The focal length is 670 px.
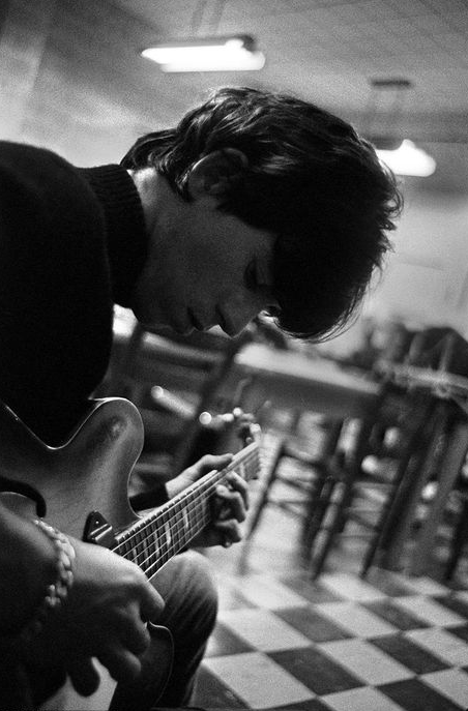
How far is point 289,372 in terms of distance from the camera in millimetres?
3055

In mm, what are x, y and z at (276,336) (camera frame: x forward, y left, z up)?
(4079, -263, 114)

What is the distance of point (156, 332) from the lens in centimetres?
232

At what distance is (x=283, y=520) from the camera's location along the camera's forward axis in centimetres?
383

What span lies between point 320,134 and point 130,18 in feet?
18.6

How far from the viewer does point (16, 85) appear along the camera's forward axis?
550cm

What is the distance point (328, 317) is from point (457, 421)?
8.05 feet

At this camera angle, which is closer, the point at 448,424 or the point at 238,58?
the point at 448,424

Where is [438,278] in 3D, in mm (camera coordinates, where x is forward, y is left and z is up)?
(7624, -2342, 878)

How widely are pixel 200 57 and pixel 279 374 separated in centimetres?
278

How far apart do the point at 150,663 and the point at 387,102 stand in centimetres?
399

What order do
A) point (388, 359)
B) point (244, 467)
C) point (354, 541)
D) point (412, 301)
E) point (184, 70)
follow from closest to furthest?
point (244, 467) < point (354, 541) < point (184, 70) < point (388, 359) < point (412, 301)

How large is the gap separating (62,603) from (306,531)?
2.97 metres

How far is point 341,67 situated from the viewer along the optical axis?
15.1 ft

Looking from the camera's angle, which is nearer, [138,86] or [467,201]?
[467,201]

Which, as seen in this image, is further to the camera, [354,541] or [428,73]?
[354,541]

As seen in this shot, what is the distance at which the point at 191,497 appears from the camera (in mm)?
1076

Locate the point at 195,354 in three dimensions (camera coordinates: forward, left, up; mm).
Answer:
(2722, 159, 4)

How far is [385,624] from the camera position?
2.26 meters

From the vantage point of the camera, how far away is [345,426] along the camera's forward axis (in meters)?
4.89

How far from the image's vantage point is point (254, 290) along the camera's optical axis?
39.5 inches

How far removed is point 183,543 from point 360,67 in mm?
4378

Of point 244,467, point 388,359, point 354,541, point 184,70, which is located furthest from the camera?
point 388,359
